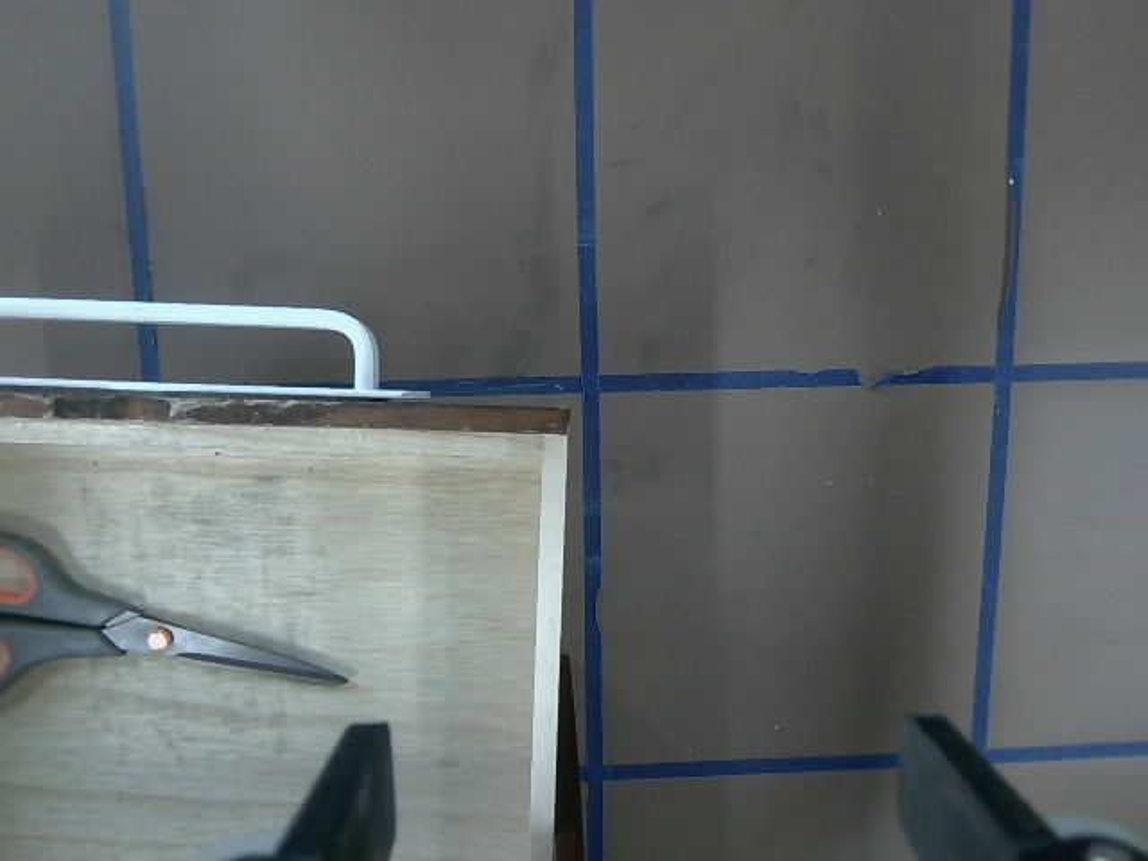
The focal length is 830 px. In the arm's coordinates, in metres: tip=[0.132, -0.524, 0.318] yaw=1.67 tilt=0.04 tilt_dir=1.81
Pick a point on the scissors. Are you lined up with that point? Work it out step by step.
Scissors: at (54, 619)
Spot straight below the gripper: (582, 479)
Error right in the picture ≈ -0.228 m
Error up in the picture ≈ -0.035 m
Picture right, in the arm's axes = (cos(yaw), sin(yaw)) = (cos(1.67), sin(1.67)) = (-0.099, 0.995)
Picture up, in the arm's axes = (-sin(yaw), cos(yaw)) = (-0.995, -0.099)
Move = error right × picture right + error up × picture up = -0.228 × (-0.099, 0.995) + (-0.035) × (-0.995, -0.099) = (0.057, -0.223) m
Target = tip + move = (0.132, -0.524) + (0.057, -0.223) = (0.189, -0.747) m
Distance to move = √(0.057² + (-0.223)²) = 0.230 m
Lined up (within 0.02 m)? 0.230 ≥ 0.02, so no
